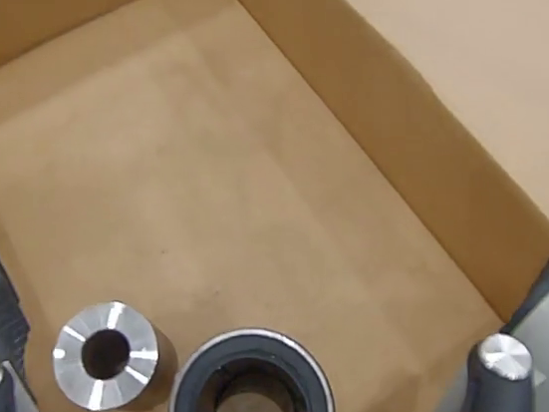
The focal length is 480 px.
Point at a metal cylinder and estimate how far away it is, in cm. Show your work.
Location: (112, 357)
Edges: (110, 301), (117, 408)
Size in pixels = √((117 − 110)² + (408 − 301)²) = 107 px
Physical size ≈ 3.7 cm
Distance = focal length × physical size / size in pixels = 480 × 3.7 / 107 = 16.6 cm
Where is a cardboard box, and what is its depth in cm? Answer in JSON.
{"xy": [324, 87], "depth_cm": 26.0}
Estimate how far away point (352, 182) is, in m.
0.248
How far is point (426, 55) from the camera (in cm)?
20.2
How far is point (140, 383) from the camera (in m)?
0.167
